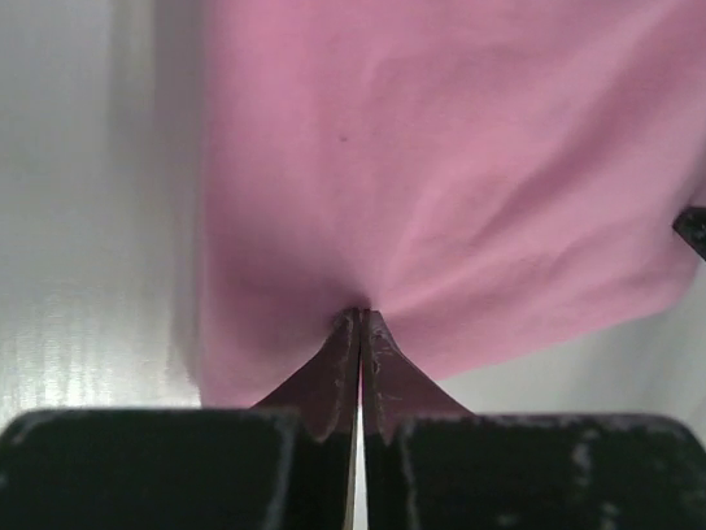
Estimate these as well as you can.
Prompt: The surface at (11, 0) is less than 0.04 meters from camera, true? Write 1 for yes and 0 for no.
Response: 0

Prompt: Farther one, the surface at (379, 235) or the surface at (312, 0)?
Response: surface at (379, 235)

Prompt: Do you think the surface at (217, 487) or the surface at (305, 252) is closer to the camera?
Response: surface at (217, 487)

